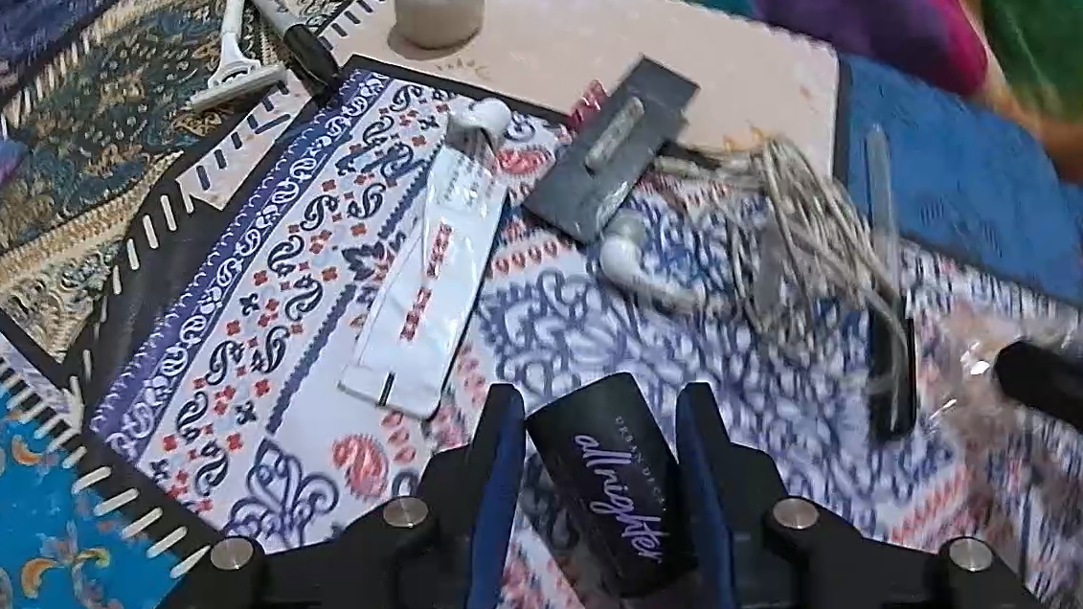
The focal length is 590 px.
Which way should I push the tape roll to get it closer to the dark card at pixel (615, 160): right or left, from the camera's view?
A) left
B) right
B)
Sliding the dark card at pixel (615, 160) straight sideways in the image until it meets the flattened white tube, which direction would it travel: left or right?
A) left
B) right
A)
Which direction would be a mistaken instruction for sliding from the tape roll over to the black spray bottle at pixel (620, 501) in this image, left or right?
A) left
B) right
A)
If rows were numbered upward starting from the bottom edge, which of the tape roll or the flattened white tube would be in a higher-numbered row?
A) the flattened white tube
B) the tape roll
B)
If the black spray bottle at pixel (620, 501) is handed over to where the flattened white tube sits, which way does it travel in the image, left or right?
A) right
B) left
B)
